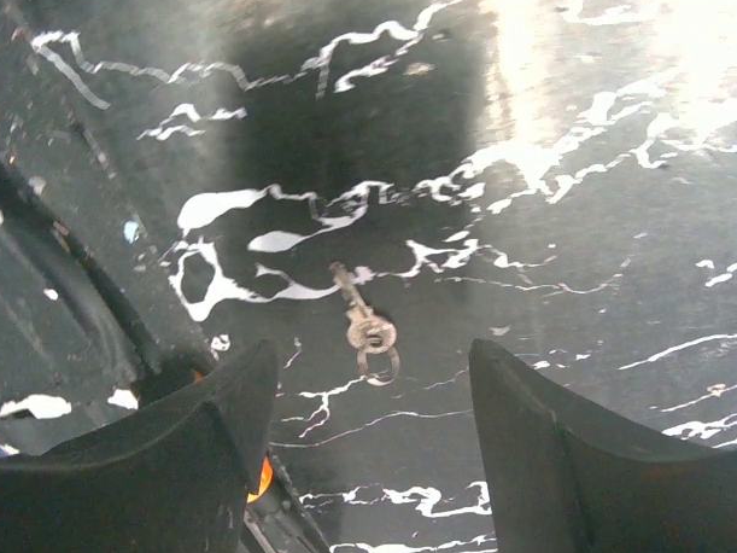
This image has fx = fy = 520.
more distant: point (555, 540) or the key @ (361, 315) ... key @ (361, 315)
distance from camera to point (585, 386) (cm) ... 18.0
nearest pick (point (577, 325), point (159, 80)) ... point (159, 80)
depth of point (81, 187) (cm) ... 14.5
